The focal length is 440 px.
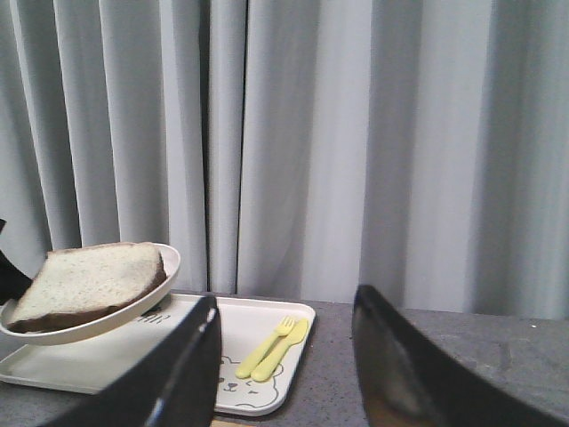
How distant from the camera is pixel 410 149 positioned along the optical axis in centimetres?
73.6

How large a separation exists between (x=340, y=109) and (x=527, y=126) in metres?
0.288

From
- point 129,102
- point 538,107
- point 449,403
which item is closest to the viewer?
point 449,403

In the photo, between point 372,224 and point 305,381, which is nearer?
point 305,381

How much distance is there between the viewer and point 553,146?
0.663m

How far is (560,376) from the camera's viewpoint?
0.529 m

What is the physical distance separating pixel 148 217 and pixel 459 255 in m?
0.560

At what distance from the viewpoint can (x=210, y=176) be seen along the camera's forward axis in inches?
30.37

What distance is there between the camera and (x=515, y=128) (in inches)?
27.08

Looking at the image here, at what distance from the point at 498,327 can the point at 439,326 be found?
83mm

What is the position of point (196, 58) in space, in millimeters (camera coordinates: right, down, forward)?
(-142, -243, 736)

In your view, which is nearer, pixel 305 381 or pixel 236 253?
pixel 305 381

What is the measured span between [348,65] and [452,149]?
0.210 meters

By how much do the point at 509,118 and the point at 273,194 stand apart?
0.394 m

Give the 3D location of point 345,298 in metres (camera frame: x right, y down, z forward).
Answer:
(0.112, 0.167, 0.772)

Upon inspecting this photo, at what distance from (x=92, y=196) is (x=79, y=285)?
1.369 feet

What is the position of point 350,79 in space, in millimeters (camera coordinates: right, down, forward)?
(110, -197, 698)

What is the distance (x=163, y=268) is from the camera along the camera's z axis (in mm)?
507

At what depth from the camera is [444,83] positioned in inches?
27.03

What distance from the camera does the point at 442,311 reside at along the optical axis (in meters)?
0.707

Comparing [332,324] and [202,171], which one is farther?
[202,171]

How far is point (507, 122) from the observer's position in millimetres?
684

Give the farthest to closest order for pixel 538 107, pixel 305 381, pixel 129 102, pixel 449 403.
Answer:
1. pixel 129 102
2. pixel 538 107
3. pixel 305 381
4. pixel 449 403
